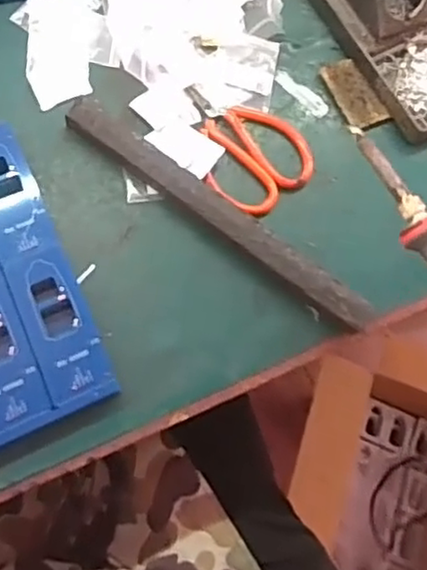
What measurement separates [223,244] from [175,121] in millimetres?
95

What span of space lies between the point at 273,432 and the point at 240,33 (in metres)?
0.886

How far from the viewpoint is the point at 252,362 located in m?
0.439

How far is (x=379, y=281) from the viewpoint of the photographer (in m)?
0.482

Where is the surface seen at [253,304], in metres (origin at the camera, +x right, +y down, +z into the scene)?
(0.024, 0.010, 0.446)

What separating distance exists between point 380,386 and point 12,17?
2.591 ft

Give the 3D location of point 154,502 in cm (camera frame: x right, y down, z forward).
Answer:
(-4.8, 16.2, 54.6)

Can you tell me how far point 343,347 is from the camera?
3.645 feet

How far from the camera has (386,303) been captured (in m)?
0.481

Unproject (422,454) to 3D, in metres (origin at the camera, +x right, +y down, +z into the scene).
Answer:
(0.322, 0.255, 1.171)

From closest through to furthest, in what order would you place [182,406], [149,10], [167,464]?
[182,406]
[149,10]
[167,464]

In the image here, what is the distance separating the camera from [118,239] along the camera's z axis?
441mm

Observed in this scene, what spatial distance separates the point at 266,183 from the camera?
0.459 m

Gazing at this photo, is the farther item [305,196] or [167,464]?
[167,464]

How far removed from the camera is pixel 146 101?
1.521ft

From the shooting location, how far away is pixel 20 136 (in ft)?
1.446

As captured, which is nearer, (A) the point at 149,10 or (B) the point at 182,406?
(B) the point at 182,406

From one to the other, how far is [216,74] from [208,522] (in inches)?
13.19

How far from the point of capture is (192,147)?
45.8 centimetres

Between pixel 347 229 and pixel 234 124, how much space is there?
11.0 cm

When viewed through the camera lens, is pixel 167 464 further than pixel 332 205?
Yes

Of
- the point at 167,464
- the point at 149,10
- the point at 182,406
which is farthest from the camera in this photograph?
the point at 167,464

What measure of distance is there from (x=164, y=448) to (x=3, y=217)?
9.46 inches
